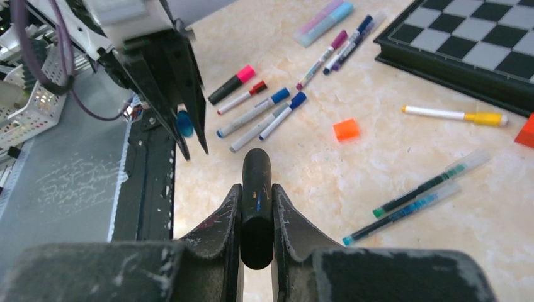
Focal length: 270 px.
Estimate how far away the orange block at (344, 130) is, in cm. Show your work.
Physical size ~ 3.1 cm
Endpoints: (335, 133), (357, 126)
Apparent size = sqrt((357 - 335)**2 + (133 - 126)**2) = 23 px
Distance from the camera = focal length * physical size / apparent size = 270 * 3.1 / 23 = 36.4 cm
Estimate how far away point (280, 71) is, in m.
0.513
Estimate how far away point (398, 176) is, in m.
0.334
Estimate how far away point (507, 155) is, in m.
0.300
